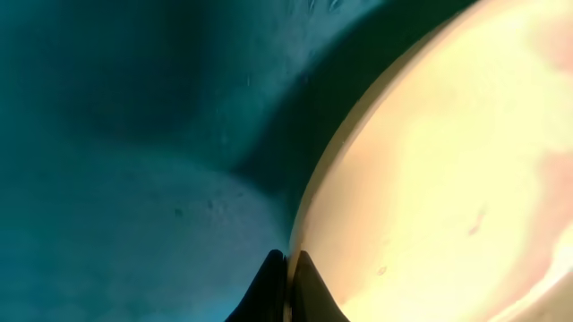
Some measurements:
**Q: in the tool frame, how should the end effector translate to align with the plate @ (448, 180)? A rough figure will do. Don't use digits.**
fifty-four millimetres to the right; twenty-four millimetres up

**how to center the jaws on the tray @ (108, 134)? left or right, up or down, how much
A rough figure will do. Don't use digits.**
fifty-seven millimetres to the left; thirty-nine millimetres up

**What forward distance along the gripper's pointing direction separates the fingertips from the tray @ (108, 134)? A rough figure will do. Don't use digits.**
sixteen millimetres

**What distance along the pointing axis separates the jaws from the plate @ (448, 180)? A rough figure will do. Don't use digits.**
thirteen millimetres

